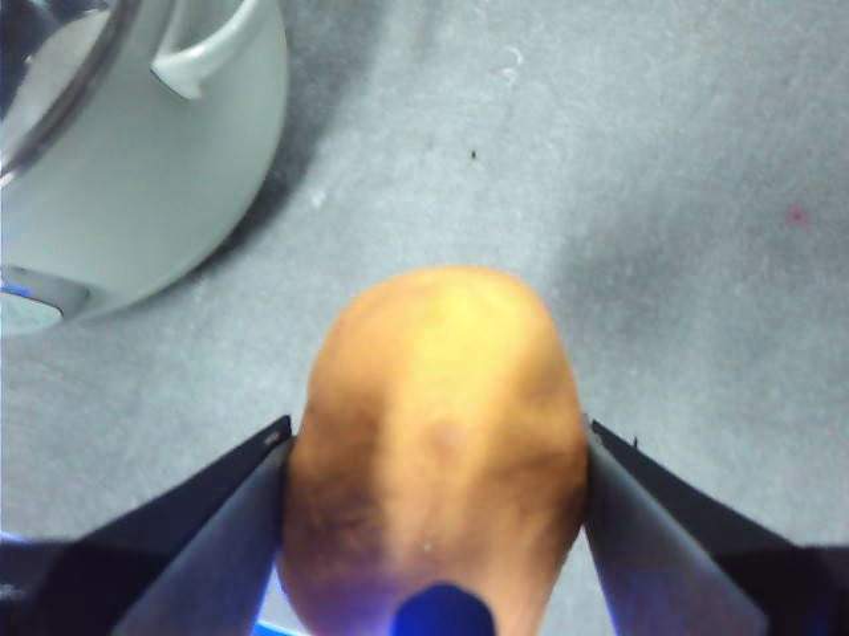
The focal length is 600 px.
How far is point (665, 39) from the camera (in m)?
0.311
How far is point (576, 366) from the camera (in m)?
0.295
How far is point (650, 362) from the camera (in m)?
0.289
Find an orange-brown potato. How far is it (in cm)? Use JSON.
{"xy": [431, 439], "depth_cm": 9.4}
